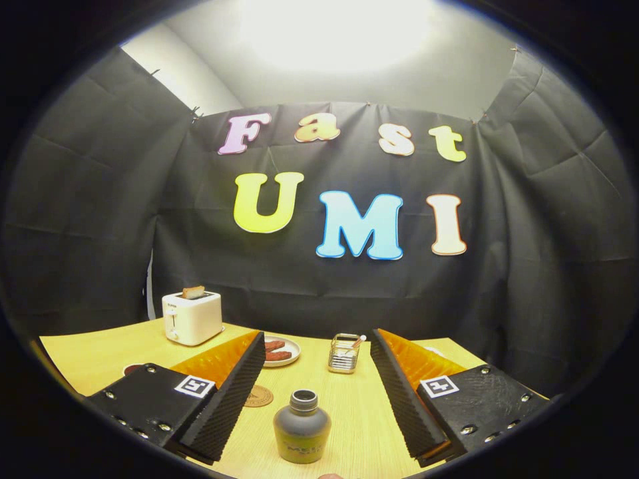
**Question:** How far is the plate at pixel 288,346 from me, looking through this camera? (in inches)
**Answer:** 23.5 in

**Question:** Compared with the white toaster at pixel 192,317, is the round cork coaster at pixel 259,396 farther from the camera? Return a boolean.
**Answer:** false

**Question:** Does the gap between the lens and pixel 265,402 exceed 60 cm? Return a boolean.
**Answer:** false

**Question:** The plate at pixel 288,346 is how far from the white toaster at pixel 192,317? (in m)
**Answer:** 0.311 m

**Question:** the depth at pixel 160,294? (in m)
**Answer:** 0.941 m

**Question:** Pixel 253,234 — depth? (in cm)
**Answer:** 91.0 cm

